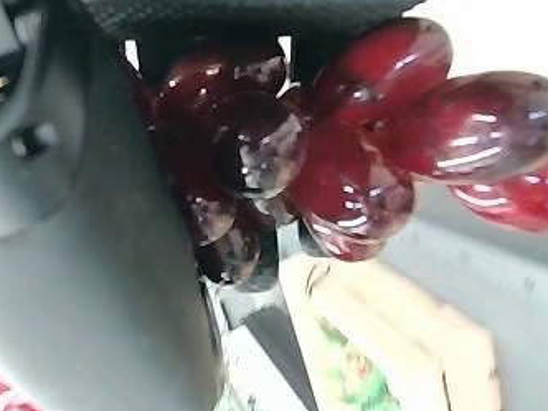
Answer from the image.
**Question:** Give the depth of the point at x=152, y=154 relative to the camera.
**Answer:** 0.073 m.

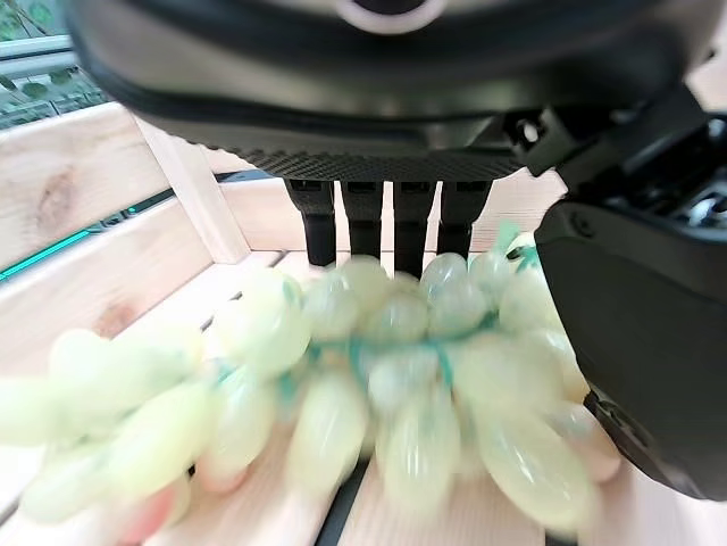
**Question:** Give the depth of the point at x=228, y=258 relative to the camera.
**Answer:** 0.310 m.

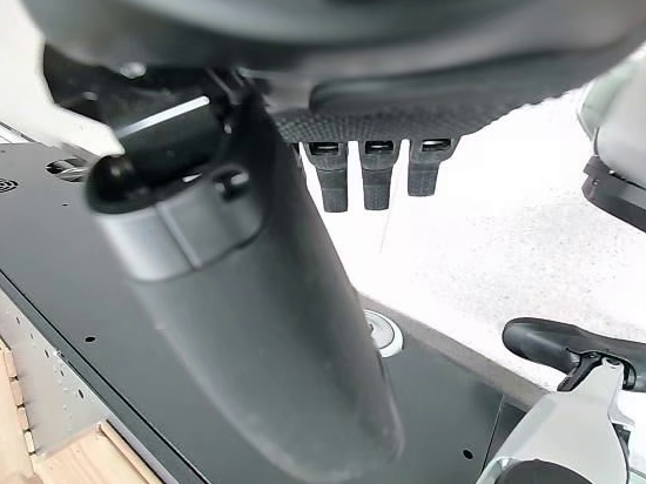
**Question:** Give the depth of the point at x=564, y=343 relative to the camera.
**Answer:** 0.497 m.

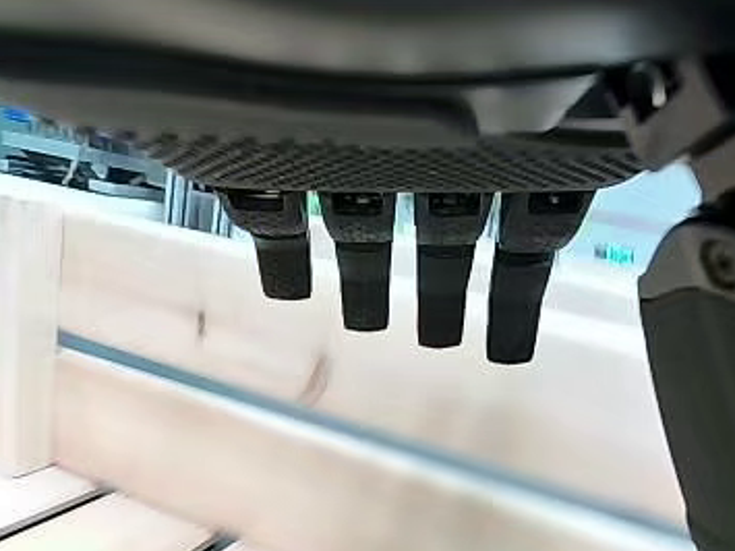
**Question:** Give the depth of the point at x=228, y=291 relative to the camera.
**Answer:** 0.290 m.

